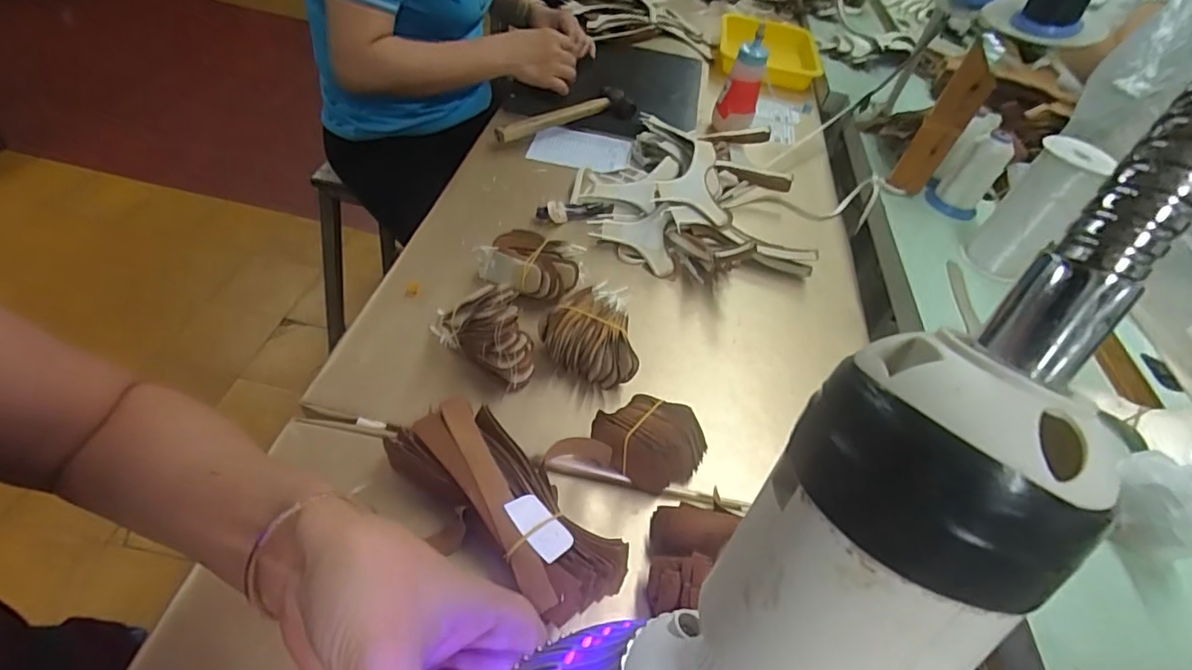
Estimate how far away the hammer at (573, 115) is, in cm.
83.1
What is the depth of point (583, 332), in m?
0.51
